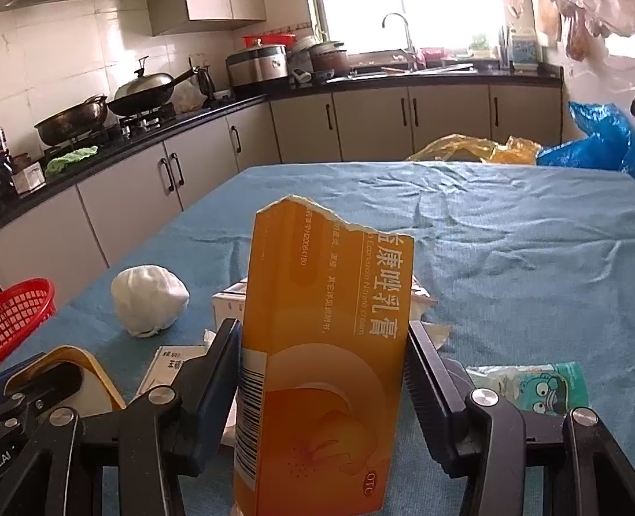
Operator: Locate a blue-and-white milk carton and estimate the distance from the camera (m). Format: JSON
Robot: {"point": null, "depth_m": null}
Operator: Point to a green packet, then give the depth in m. Format: JSON
Robot: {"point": [538, 385], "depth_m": 0.16}
Operator: Does the photo show an orange carton? Format: JSON
Robot: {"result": true}
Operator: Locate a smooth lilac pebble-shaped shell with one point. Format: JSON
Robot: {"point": null}
